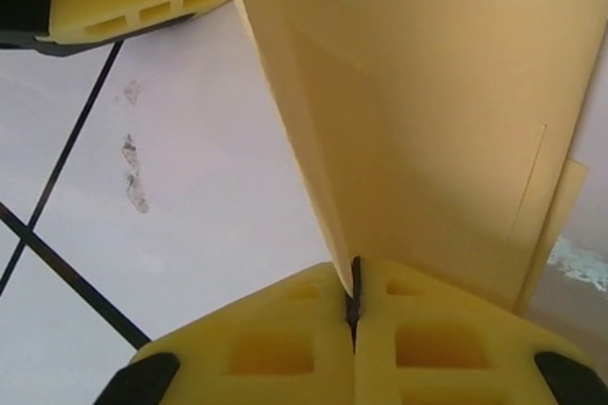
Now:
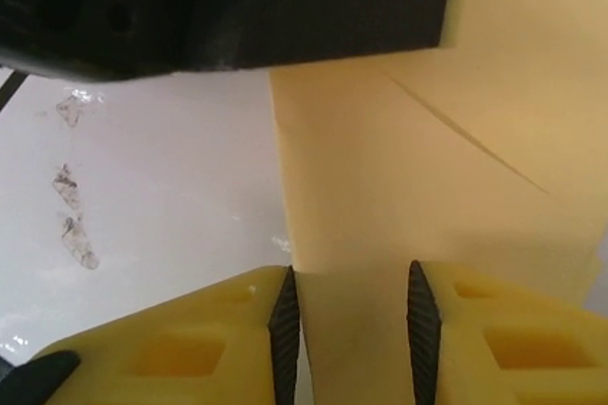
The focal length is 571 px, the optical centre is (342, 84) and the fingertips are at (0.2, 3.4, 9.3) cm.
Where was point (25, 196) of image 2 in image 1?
[106, 164]
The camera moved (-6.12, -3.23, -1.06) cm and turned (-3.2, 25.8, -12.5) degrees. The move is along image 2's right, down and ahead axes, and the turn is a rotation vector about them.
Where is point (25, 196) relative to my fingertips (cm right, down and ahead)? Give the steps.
Match in image 1: (106, 164)
Lens distortion: small
With the camera's turn undone = (106, 164) rotated by (3.2, -25.8, 12.5) degrees = (-308, 47)
Parallax in x = -308 - 25 = -333 px
Pixels from centre = -308 - 342 = -650 px
Depth = (focal length * move right - pixels from centre * move ahead) / parallax = (571 * (-6.12) - (-650) * (-1.06)) / (-333) = (-3494.52 - 689) / (-333) = -4183.52 / (-333) = 12.6 cm
Right of the camera = (x - centre x) * depth / focal length = (25 - 342) * 12.6 / 571 = -7.0 cm
Down from the camera = (y - centre y) * depth / focal length = (196 - 84) * 12.6 / 571 = 2.5 cm
Offset = (right, down, depth) - fingertips = (-7.0, 2.5, 12.6) - (0.2, 3.4, 9.3) = (-7.2, -0.9, 3.3) cm
Is that point where the fingertips would close? no
